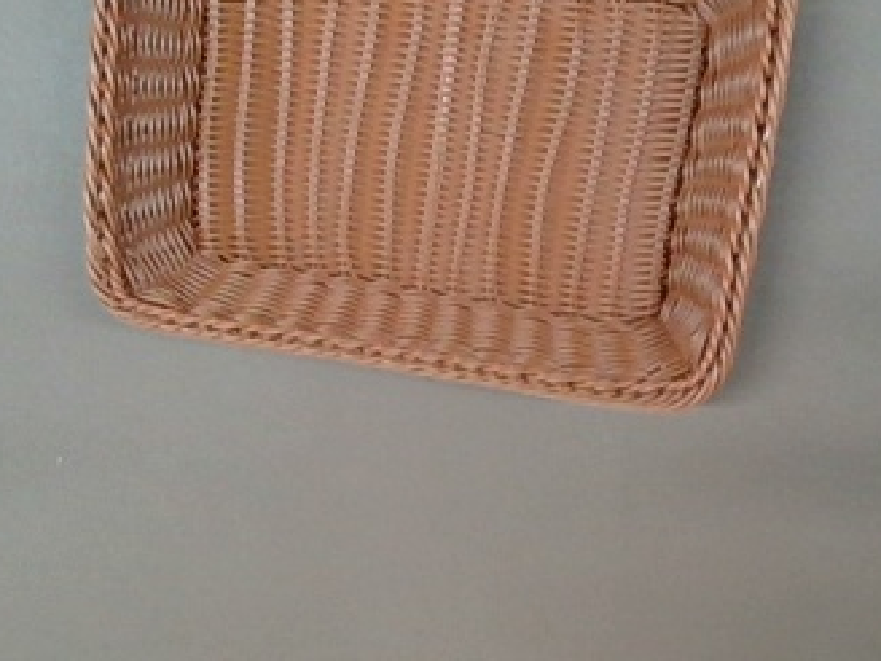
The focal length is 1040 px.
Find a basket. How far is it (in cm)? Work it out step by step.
Position in the image: (431, 119)
Endpoints: (95, 68), (767, 174)
Size in the image = √((767 − 95)² + (174 − 68)²) = 680 px
True size ≈ 34.4 cm
Depth = focal length × true size ÷ size in the image = 1040 × 34.4 ÷ 680 = 52.6 cm
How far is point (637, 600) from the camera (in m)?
0.640
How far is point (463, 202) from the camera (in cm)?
59.1
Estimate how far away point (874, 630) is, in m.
0.636
